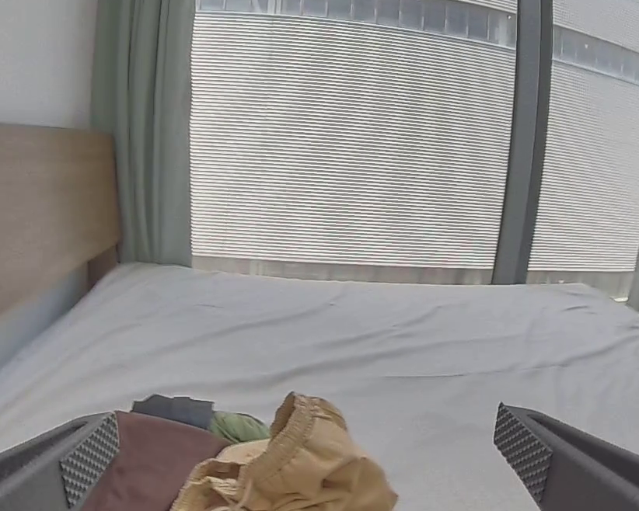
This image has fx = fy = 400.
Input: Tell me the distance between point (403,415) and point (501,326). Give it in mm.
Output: Around 591 mm
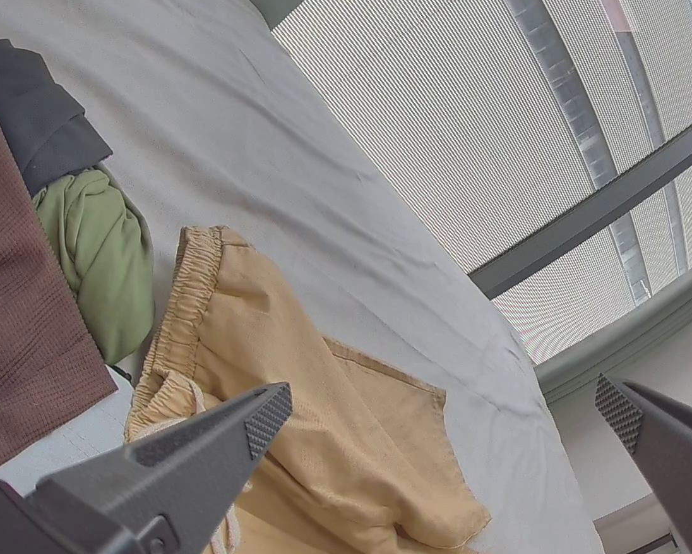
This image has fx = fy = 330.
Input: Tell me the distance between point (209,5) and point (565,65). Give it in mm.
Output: Around 1177 mm
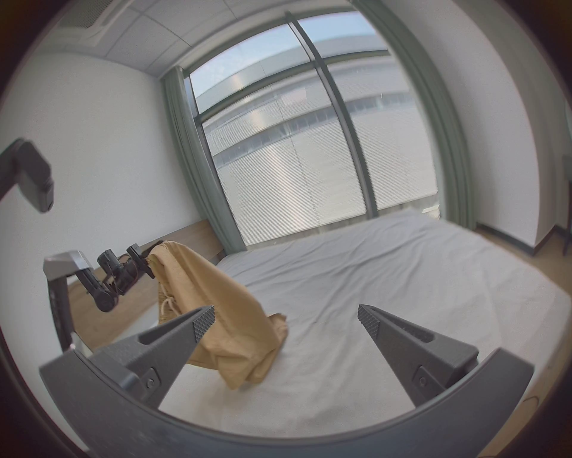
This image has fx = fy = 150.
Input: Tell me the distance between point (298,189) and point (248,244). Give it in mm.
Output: Around 831 mm
